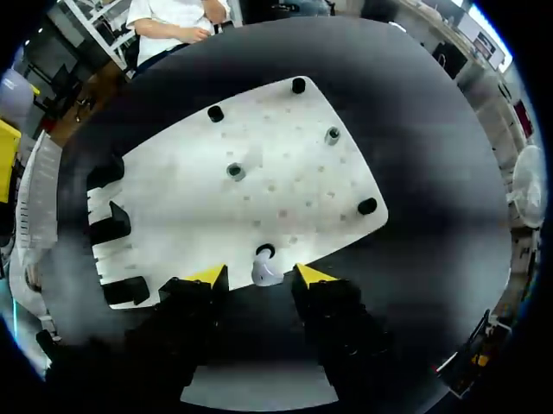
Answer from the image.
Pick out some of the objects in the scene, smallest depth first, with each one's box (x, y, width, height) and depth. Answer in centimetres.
white plastic part: [251, 249, 33, 37], 9.1 cm
white board: [89, 78, 299, 229], 13.5 cm

